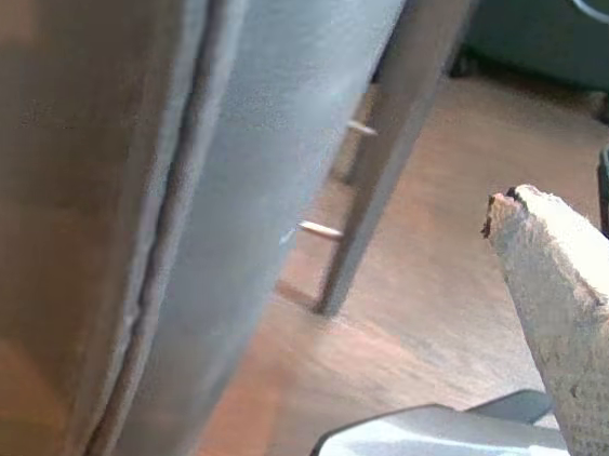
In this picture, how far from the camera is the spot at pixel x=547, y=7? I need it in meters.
1.67 metres
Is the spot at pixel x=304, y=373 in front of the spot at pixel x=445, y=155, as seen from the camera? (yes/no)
yes
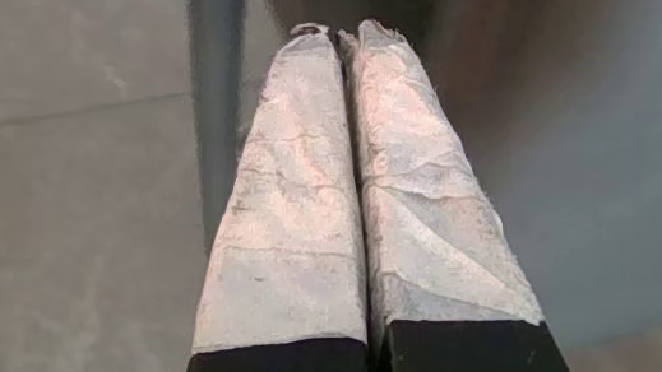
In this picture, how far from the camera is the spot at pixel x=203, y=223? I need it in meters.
0.95 metres
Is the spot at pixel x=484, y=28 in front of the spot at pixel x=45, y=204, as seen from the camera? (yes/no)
yes
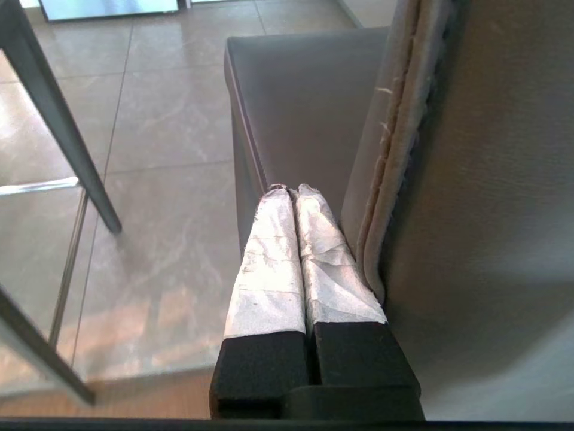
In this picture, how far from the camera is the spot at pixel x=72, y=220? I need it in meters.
1.00 metres
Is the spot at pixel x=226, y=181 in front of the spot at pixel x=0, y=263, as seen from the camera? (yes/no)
no
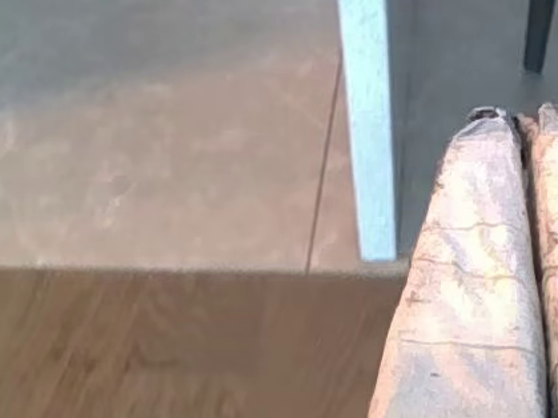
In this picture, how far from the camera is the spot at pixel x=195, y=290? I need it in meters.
0.98 metres
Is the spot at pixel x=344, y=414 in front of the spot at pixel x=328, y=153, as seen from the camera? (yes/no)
yes
